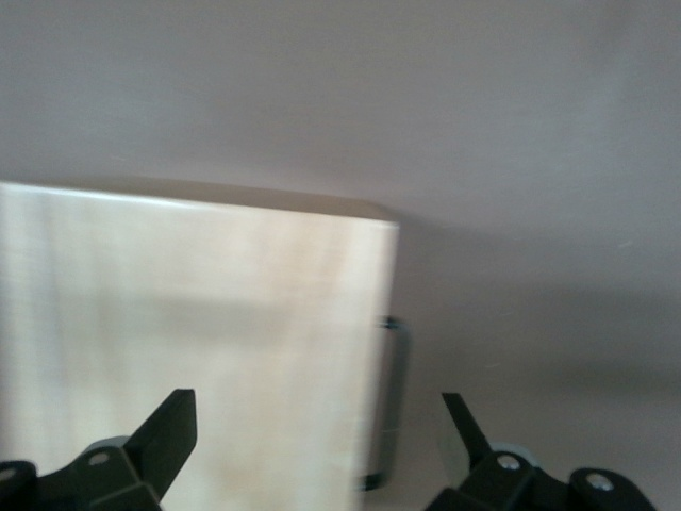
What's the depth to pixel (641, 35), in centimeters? It's about 45.2 centimeters away.
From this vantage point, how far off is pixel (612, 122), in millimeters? 471 millimeters or so.
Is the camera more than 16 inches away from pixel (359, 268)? no
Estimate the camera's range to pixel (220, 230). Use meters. 0.271 meters from the camera.
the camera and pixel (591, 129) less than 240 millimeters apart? no
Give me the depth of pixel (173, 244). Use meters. It's about 0.269 meters away.
